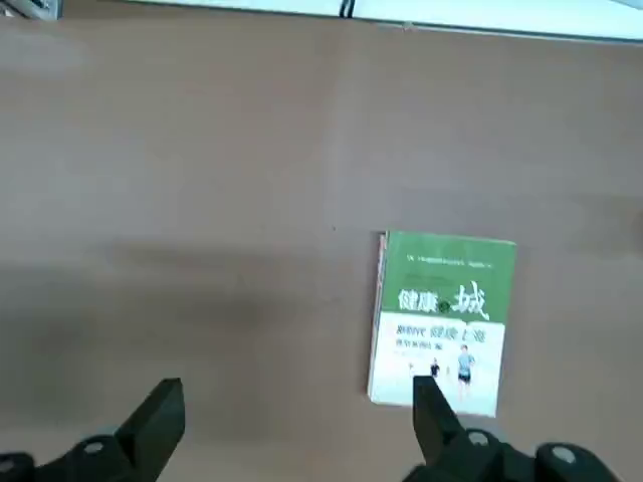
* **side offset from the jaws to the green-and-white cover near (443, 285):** Right: 0.171 metres
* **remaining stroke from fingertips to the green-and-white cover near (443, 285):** 0.371 metres
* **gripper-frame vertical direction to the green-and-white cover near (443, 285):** Down
